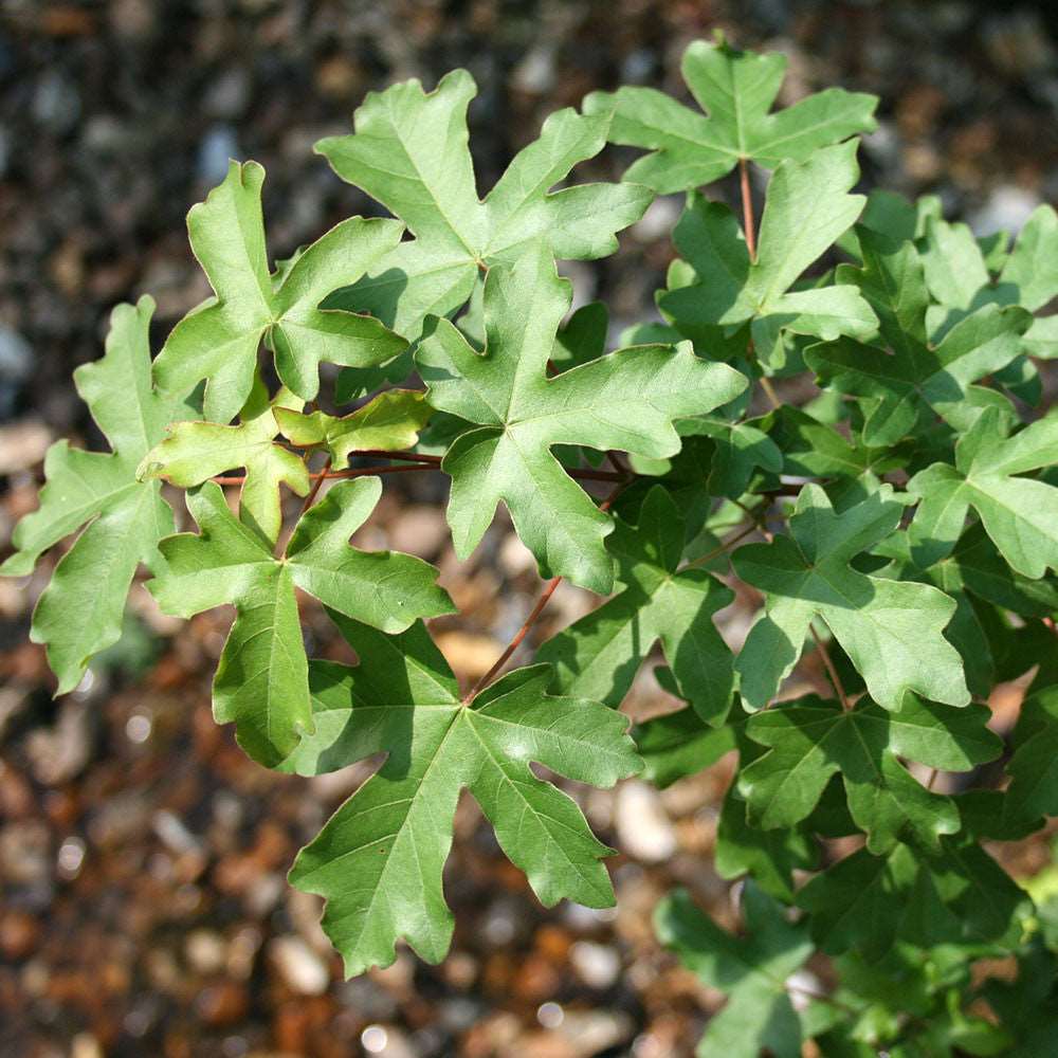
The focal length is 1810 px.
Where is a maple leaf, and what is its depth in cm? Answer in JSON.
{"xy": [430, 783], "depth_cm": 31.1}
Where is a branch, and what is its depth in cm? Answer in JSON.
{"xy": [532, 616], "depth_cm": 32.0}
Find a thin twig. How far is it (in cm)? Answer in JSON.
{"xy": [429, 464], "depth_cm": 32.4}
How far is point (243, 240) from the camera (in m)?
0.308
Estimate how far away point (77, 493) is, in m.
0.336
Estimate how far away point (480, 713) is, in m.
0.311
